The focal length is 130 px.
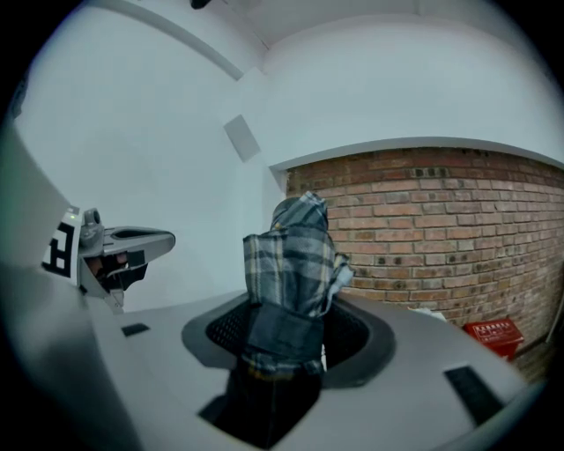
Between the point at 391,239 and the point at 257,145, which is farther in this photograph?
the point at 257,145

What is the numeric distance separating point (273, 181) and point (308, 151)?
262mm

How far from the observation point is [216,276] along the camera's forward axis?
57.4 centimetres

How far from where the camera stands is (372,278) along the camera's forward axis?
22.08 inches

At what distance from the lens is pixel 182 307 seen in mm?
407

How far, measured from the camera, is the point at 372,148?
498 millimetres

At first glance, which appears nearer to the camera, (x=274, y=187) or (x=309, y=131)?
(x=309, y=131)

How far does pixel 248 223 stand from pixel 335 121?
67.4 cm

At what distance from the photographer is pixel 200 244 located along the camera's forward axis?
1.720ft

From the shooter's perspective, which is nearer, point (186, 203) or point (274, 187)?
point (186, 203)

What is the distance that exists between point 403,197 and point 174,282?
1052 millimetres

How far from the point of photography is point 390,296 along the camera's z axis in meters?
0.505

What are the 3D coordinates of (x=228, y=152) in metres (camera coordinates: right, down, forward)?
(-0.318, -0.406, 0.661)

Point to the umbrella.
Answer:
(291, 273)

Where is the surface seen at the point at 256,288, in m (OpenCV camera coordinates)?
(-0.019, 0.043, 0.084)

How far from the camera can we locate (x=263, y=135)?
0.678m

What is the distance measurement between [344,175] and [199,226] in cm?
74.9

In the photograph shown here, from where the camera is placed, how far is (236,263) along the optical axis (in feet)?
2.269
